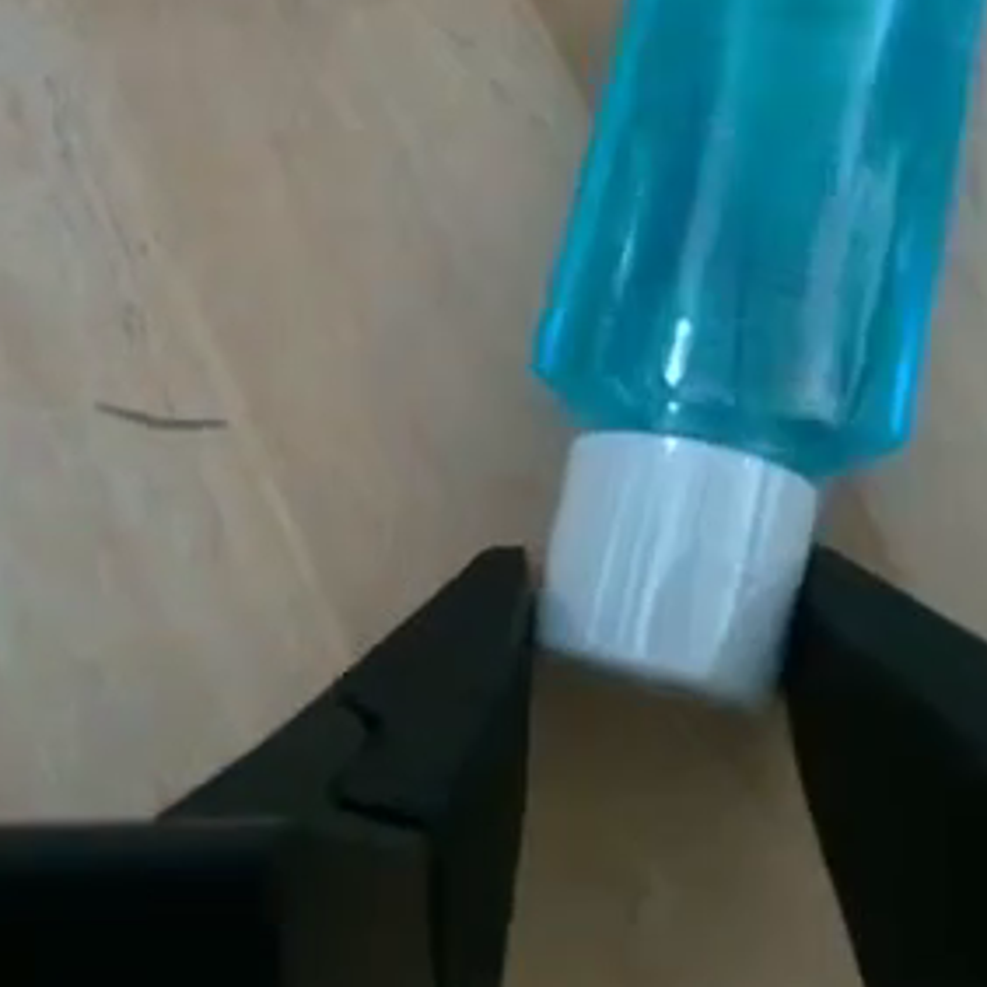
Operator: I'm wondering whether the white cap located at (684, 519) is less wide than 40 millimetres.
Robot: Yes
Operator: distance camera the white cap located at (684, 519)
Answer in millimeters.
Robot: About 90 millimetres
